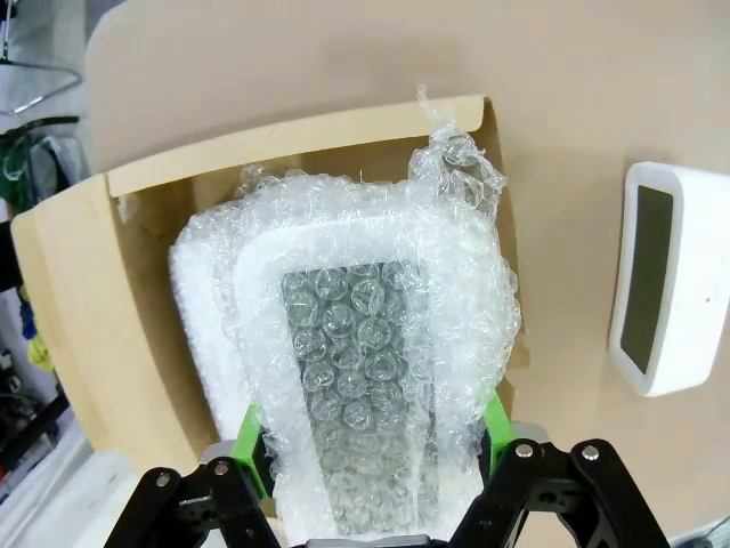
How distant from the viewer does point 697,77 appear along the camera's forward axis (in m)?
0.191

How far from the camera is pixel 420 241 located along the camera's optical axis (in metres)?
0.101

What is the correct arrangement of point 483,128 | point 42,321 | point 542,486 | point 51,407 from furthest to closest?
1. point 51,407
2. point 42,321
3. point 483,128
4. point 542,486

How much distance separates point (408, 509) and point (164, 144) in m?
0.264

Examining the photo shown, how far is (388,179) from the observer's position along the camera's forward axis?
241mm

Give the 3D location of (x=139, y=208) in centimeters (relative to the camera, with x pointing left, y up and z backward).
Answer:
(12.2, 3.8, -19.6)

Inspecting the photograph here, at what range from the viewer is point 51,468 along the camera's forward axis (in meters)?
1.130

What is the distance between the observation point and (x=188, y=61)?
23.2 centimetres

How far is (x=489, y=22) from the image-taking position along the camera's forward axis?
205 millimetres

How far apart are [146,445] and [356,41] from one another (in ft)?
0.970

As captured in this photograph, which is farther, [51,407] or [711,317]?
[51,407]

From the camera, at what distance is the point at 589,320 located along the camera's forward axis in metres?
0.260

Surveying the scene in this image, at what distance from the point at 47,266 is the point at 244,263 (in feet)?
0.901

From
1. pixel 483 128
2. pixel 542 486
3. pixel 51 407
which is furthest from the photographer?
pixel 51 407

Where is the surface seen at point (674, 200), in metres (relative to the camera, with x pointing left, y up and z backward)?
(-0.157, 0.041, -0.169)

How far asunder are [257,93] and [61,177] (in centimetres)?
130.5

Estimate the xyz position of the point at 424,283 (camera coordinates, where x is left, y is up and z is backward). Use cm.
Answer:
(-1.4, -0.1, -10.4)

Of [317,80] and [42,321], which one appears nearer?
[317,80]

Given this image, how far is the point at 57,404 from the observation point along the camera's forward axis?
50.89 inches

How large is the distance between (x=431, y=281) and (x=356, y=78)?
0.174 metres

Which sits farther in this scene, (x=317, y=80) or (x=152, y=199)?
(x=317, y=80)

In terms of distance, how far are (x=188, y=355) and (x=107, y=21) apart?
25.9 centimetres

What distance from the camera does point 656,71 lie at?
197 mm
